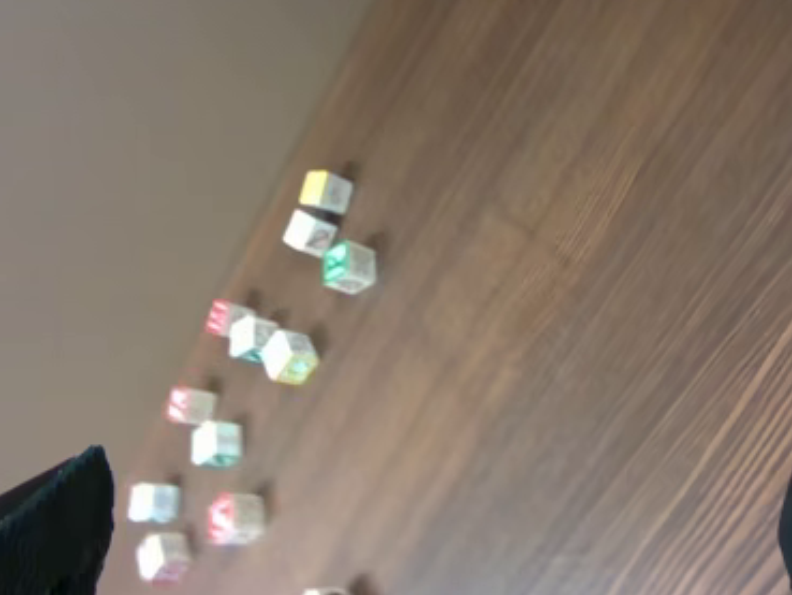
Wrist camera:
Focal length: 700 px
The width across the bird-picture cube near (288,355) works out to 4.4 cm.
